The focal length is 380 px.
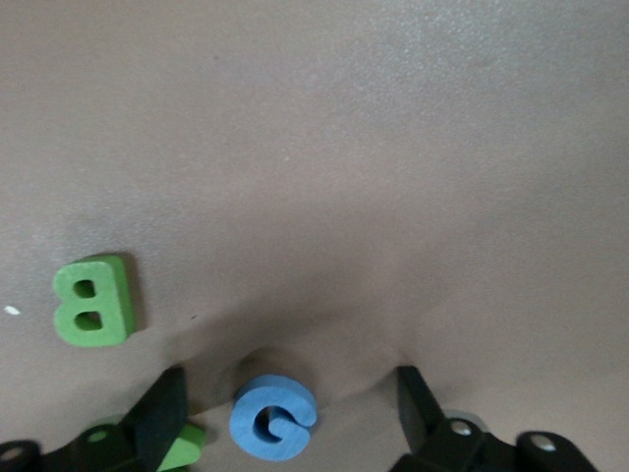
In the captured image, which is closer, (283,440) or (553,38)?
(553,38)

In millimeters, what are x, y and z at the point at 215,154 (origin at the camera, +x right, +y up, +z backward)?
(-34, 28, -130)

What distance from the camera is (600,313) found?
0.455 ft

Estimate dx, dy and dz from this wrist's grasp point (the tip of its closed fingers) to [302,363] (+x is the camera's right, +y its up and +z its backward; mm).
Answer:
(5, 12, 20)

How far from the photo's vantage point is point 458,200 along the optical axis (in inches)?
5.18

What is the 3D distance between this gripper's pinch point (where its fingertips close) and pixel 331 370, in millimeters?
28

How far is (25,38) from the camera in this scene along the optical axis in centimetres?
12.3

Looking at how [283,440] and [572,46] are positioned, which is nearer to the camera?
[572,46]

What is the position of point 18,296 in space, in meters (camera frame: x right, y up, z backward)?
(-0.111, -0.022, -0.140)

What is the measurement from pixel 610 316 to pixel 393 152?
10.1 centimetres

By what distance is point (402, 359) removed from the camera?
5.61 inches

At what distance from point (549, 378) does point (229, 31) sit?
0.17 meters

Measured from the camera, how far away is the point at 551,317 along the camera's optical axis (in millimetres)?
139

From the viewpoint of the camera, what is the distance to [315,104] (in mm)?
126

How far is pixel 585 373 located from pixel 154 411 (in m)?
0.16

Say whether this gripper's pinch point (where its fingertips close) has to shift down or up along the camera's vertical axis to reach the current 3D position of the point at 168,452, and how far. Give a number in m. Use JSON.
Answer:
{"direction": "down", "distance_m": 0.023}

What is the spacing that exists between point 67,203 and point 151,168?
3.3 centimetres

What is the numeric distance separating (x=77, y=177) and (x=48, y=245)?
28 mm

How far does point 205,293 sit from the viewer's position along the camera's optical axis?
0.14 m

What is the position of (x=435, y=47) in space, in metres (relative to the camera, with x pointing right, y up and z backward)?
(0.039, 0.062, -0.123)

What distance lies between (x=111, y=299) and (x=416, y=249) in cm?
10.8

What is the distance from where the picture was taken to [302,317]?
14.0 cm

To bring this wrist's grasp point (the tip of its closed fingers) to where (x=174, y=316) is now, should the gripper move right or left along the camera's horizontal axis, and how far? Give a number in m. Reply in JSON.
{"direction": "left", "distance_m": 0.042}

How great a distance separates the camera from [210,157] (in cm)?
13.0
